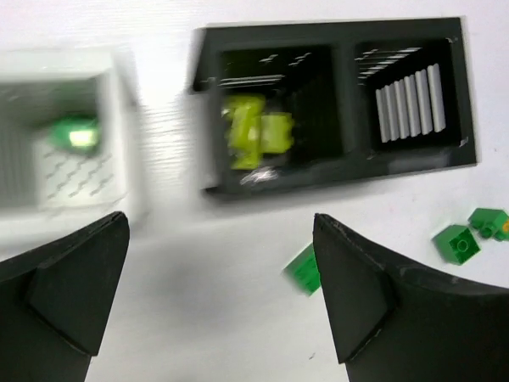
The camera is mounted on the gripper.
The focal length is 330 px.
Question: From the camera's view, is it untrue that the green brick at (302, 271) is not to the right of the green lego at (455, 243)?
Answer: no

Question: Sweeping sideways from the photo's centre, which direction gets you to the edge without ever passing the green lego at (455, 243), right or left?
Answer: left

